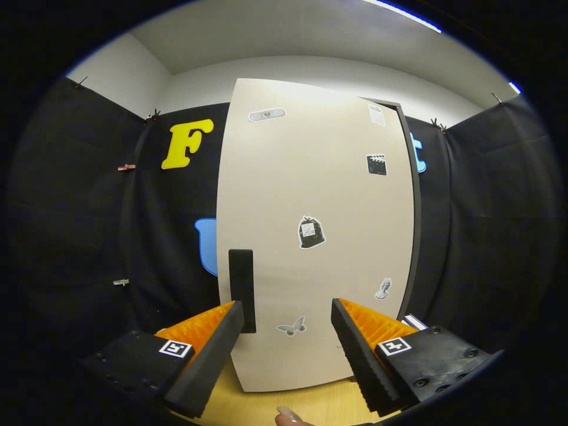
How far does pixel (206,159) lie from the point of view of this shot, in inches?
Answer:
Depth: 32.2 inches.
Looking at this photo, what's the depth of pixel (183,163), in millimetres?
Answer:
The camera is 814 millimetres from pixel (183,163).
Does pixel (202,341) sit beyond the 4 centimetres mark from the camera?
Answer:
Yes.
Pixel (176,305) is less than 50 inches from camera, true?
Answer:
Yes.
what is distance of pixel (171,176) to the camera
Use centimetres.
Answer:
Looks like 80.6 centimetres.
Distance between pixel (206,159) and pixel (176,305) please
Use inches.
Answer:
The distance is about 32.6 inches.
